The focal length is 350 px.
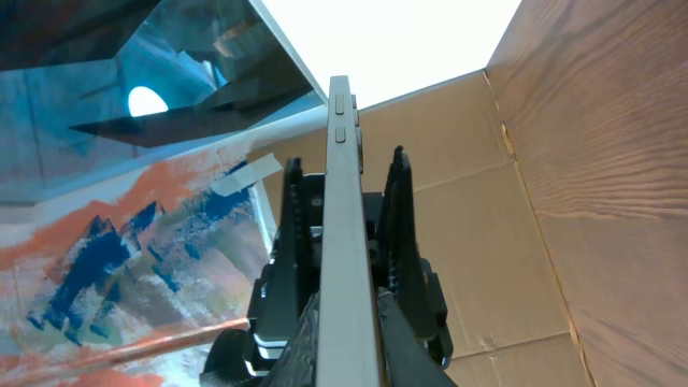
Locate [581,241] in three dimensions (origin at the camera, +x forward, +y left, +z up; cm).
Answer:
(57.8, -40.2, -8.3)

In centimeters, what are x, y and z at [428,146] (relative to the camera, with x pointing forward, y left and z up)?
(80.7, -20.3, 10.4)

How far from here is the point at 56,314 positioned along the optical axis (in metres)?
0.93

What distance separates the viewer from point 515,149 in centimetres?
75.6

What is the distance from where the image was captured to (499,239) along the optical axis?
0.77 m

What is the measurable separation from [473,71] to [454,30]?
206 mm

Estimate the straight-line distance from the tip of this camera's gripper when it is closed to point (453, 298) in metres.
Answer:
0.76

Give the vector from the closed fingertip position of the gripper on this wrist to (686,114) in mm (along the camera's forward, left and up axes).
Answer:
(215, -310, 104)

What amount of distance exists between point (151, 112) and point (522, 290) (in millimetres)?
872

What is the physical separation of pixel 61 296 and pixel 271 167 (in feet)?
2.23

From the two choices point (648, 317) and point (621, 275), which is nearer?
point (648, 317)

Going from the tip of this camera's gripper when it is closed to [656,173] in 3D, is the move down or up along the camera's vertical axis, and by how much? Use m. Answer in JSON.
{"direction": "up", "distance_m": 0.054}

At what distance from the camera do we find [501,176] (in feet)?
2.54

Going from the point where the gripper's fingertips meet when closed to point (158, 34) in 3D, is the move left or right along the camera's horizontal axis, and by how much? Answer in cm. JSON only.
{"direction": "left", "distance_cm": 27.4}

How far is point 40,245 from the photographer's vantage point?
950mm

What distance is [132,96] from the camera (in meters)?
0.64

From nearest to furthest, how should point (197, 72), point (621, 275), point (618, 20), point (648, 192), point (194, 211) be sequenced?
point (618, 20)
point (648, 192)
point (621, 275)
point (197, 72)
point (194, 211)

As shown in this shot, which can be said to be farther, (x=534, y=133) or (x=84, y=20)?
(x=534, y=133)

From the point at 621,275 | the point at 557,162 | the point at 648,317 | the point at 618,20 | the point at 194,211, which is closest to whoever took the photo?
the point at 618,20

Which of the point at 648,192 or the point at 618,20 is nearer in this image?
the point at 618,20

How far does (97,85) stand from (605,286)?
89.6 centimetres

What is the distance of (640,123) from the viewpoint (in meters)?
0.37

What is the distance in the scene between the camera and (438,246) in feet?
2.60

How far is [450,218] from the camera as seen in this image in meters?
0.79

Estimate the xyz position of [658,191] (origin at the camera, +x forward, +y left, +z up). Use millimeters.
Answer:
(371, -341, 0)

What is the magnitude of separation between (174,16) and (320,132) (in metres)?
0.42

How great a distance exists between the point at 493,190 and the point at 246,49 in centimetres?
58.6
